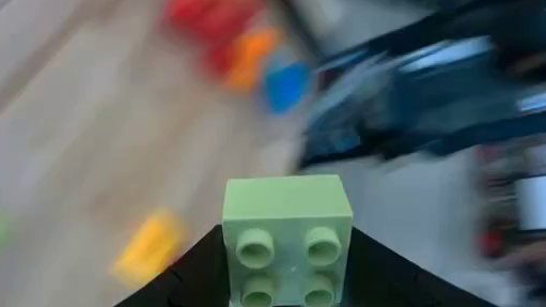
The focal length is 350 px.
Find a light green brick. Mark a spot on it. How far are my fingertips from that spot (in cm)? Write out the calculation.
Where the fingertips would meet: pixel (283, 238), depth ≈ 11.0 cm
Light green brick: pixel (287, 215), depth ≈ 8.3 cm
Forward = object depth - fingertip depth = 8.3 - 11.0 = -2.7 cm
Right of the fingertips ≈ -0.2 cm
Down from the fingertips ≈ -1.0 cm
Distance = √(forward² + right² + down²) = √((-2.7)² + (-0.2)² + (-1.0)²) = 2.9 cm
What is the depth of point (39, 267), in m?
0.248
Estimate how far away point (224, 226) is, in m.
0.083
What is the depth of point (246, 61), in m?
0.414
